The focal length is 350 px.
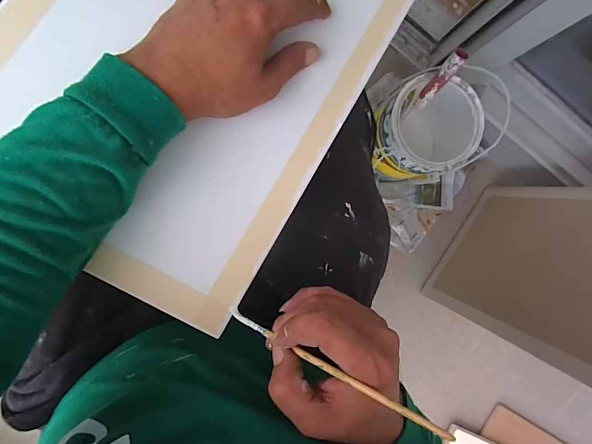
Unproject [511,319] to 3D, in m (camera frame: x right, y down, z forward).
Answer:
(0.398, 0.179, 0.636)

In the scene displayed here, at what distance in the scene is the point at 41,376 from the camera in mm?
326

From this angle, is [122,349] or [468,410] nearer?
[122,349]

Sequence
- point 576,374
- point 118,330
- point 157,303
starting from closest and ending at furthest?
point 157,303 → point 118,330 → point 576,374

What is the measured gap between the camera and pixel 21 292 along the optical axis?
0.642 feet

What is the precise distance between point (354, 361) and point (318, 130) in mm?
191

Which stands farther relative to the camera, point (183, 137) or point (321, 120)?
point (321, 120)

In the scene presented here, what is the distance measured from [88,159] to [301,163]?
161 mm

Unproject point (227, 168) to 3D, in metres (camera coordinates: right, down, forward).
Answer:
(-0.058, -0.045, 0.295)

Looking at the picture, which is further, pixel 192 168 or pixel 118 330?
pixel 118 330

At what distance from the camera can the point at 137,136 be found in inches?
8.66

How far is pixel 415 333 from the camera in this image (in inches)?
31.92

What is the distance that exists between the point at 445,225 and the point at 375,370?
70.9cm

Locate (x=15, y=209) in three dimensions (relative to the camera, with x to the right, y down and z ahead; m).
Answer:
(-0.154, -0.007, 0.193)

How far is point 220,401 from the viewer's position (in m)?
0.259

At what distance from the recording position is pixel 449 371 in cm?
82.6

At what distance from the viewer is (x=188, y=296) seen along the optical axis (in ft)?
0.911

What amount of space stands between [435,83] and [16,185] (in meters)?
0.585

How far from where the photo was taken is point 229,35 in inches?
9.36

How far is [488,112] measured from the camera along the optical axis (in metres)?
0.691

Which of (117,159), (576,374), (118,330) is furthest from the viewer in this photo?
(576,374)

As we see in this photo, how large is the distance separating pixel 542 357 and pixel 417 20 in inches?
28.27

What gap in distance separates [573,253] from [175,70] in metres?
0.571
